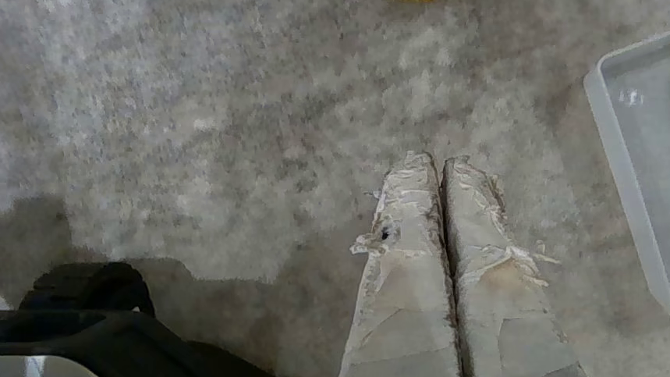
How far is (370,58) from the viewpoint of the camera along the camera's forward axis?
1.701ft

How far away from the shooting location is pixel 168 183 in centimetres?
57.1

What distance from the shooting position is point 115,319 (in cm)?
37.6

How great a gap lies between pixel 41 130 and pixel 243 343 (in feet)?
1.058

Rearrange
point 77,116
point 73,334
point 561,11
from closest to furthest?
point 73,334 → point 561,11 → point 77,116

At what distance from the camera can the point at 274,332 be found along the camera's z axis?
0.568 m

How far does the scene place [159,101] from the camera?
563 millimetres

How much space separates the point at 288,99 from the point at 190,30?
124mm

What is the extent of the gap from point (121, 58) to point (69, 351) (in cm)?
34.4

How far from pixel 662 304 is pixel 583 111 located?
208mm

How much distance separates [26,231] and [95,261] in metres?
0.085

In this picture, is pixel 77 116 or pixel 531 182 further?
pixel 77 116

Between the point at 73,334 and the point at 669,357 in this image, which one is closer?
the point at 73,334

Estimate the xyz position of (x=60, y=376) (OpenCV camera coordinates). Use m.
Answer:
(-0.167, 0.116, 0.325)

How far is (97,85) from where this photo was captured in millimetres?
574

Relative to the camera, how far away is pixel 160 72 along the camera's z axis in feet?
1.838

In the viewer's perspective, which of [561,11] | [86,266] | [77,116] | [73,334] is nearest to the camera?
[73,334]

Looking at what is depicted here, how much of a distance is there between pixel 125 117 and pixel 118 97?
0.022m

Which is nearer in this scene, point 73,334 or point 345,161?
point 73,334

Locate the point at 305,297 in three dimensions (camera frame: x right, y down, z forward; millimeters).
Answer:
(-31, 121, 557)

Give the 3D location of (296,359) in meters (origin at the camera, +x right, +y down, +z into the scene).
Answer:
(-0.042, 0.192, 0.567)

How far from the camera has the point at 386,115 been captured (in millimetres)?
521

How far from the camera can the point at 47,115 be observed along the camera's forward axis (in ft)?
1.928
